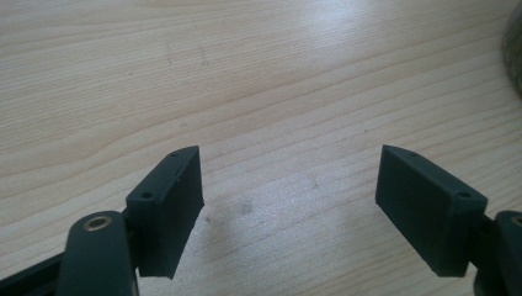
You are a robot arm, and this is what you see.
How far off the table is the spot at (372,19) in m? 0.000m.
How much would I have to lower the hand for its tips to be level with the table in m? 0.019m.
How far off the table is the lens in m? 0.123m.
